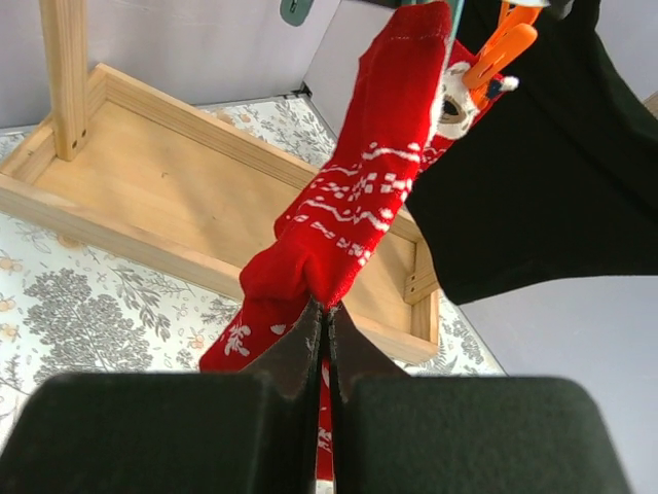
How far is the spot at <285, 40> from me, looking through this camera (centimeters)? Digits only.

70.6

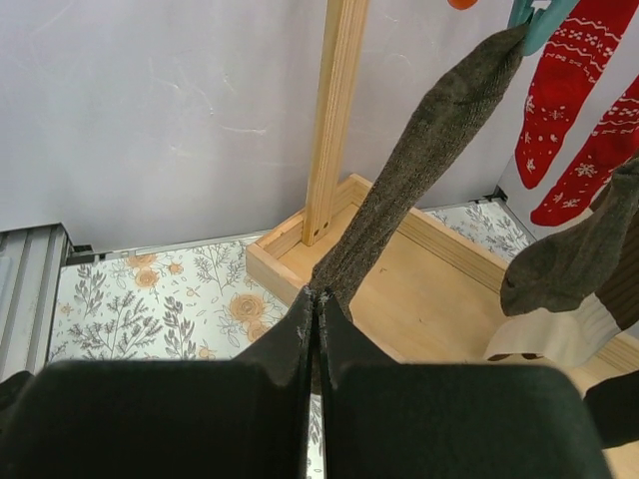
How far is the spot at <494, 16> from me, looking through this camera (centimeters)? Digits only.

50.6

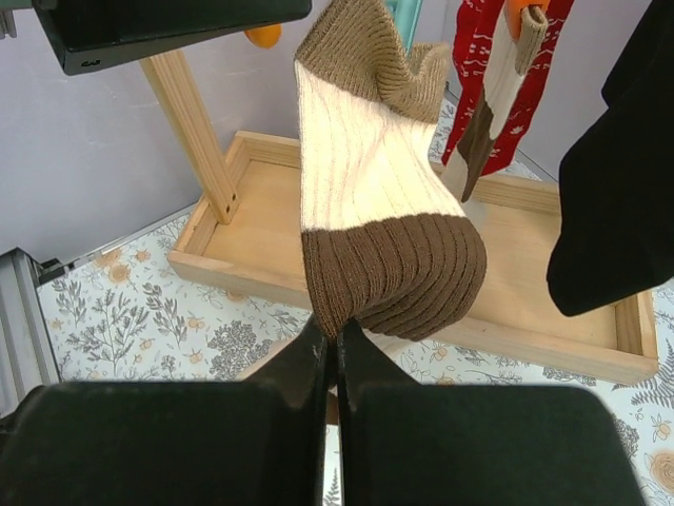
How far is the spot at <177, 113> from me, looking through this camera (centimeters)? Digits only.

42.2

